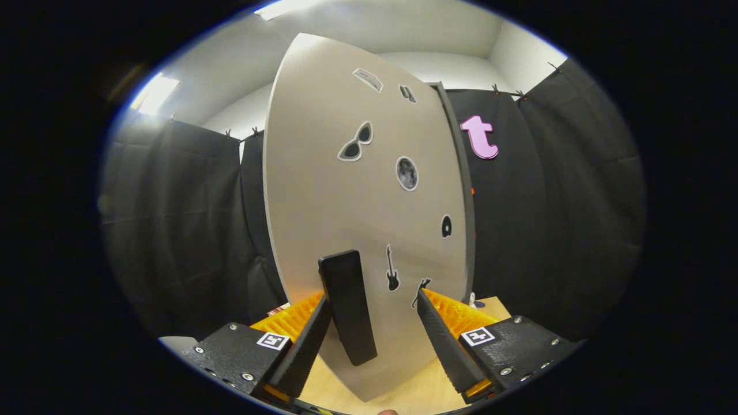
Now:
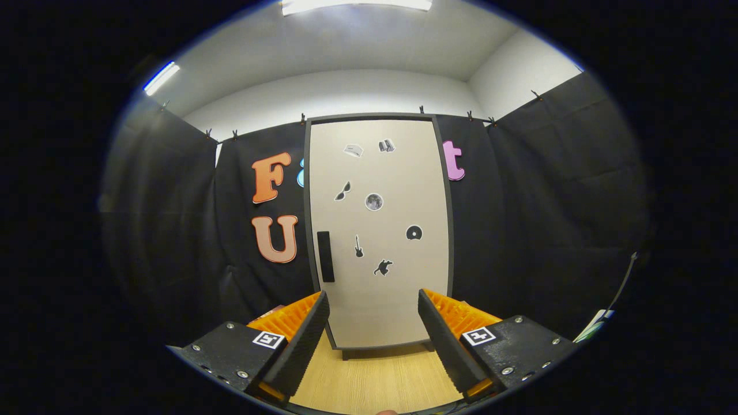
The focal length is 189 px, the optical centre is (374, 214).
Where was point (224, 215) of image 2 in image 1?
[250, 209]
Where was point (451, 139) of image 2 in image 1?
[478, 114]
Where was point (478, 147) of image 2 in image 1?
[509, 122]
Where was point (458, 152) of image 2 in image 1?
[488, 127]
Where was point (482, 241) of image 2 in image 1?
[523, 229]
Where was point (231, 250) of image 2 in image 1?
[258, 243]
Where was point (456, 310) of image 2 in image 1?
on the gripper
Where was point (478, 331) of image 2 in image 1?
on the gripper
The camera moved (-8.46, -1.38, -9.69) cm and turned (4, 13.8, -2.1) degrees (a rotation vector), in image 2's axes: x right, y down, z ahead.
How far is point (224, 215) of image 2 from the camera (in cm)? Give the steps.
Same point in image 1: (250, 209)
Lens distortion: too large to triangulate
Depth ≈ 89.0 cm
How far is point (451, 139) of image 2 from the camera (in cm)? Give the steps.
Same point in image 1: (478, 114)
Lens distortion: too large to triangulate
Depth ≈ 100.8 cm
